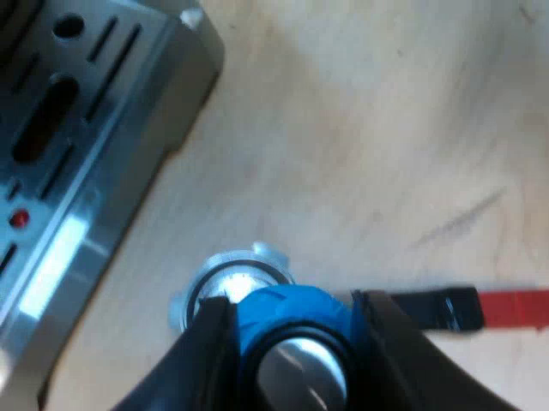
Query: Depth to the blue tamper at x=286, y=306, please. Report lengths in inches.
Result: ~5.9in
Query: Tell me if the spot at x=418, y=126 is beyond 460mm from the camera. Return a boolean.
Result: false
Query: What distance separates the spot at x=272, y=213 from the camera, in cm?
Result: ~32.8cm
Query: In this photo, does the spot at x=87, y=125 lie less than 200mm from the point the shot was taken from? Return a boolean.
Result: false
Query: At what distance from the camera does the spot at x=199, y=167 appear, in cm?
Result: ~34.0cm
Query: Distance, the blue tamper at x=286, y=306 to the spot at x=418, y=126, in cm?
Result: ~23.1cm
